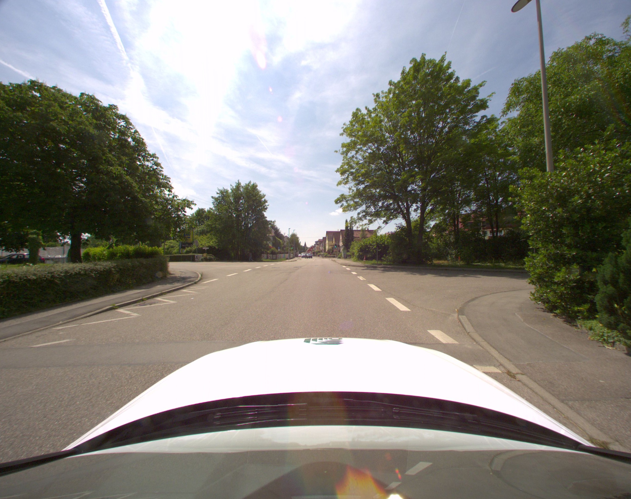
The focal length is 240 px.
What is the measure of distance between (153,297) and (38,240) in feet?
94.1

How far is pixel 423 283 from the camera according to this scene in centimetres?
1056

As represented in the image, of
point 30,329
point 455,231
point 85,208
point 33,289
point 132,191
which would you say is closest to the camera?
point 30,329

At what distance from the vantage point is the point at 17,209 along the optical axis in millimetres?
12305

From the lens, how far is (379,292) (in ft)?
27.6

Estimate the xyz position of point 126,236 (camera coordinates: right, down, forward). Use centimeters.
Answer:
(-926, -56, 1130)

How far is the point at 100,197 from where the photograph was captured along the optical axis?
1118cm

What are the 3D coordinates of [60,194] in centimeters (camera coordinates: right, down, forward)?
(-1143, -231, 1038)

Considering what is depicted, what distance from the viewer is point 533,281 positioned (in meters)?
5.10

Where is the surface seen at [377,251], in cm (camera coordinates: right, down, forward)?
(683, 39, 2816)

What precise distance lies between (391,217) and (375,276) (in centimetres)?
1389

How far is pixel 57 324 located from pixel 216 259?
3740 centimetres

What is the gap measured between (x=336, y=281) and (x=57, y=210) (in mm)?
12881

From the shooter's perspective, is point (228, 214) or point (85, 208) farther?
point (228, 214)

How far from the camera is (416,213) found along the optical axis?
21.2 metres

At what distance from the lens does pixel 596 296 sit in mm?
3684

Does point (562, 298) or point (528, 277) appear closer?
point (562, 298)

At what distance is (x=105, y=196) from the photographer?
402 inches

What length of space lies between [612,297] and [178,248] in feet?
224

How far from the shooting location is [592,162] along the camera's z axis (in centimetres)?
445

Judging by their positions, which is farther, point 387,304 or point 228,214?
point 228,214

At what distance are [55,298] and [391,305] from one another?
371 inches

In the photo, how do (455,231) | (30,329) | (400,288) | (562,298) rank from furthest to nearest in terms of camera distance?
(455,231), (400,288), (30,329), (562,298)
